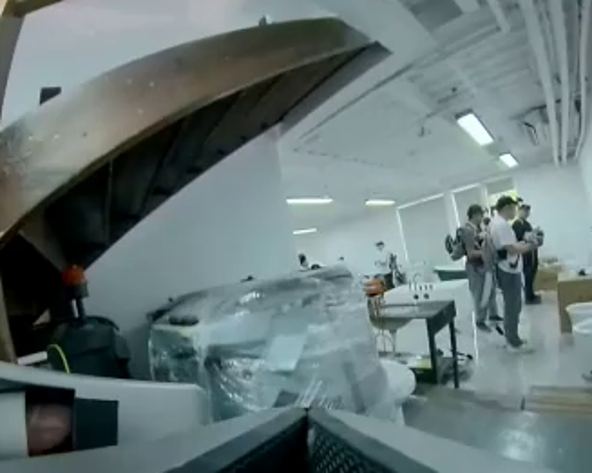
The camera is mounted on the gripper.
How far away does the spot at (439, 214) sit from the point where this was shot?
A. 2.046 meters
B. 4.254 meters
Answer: B
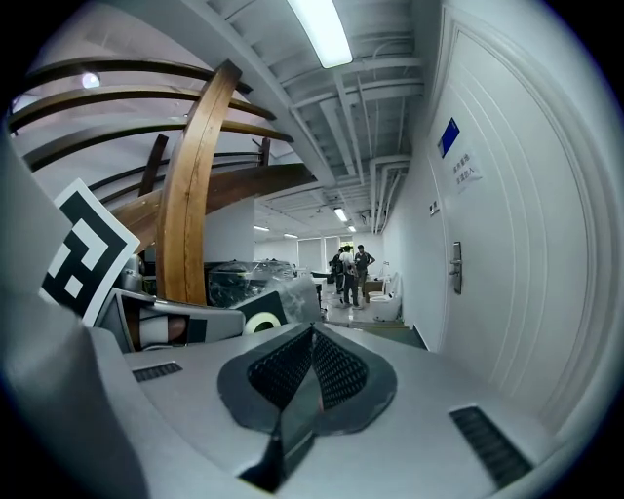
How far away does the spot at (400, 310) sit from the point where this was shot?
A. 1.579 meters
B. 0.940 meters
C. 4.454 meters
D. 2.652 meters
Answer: D
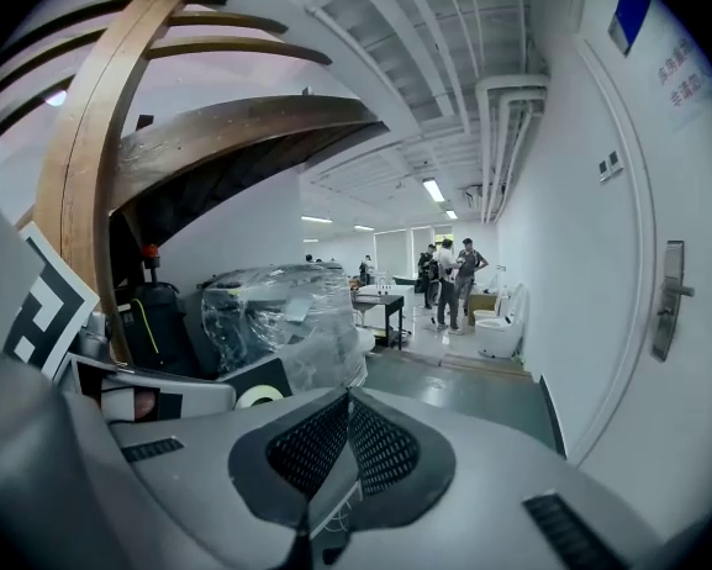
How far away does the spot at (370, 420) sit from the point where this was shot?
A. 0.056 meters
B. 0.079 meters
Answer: B
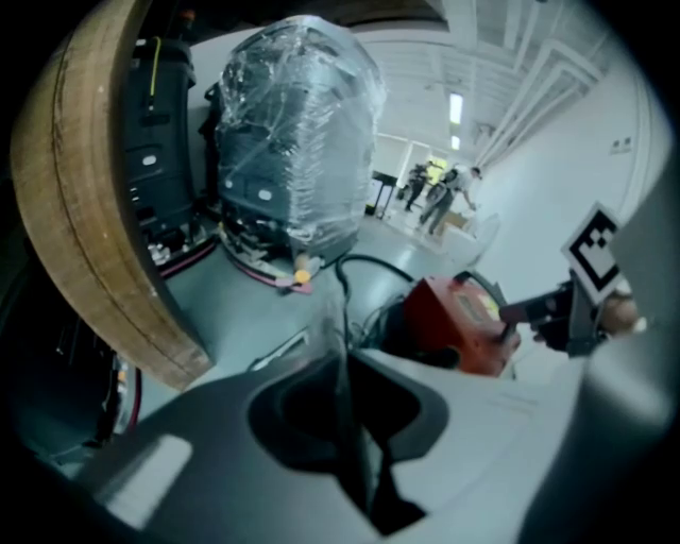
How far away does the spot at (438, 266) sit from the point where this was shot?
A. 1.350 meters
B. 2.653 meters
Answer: A
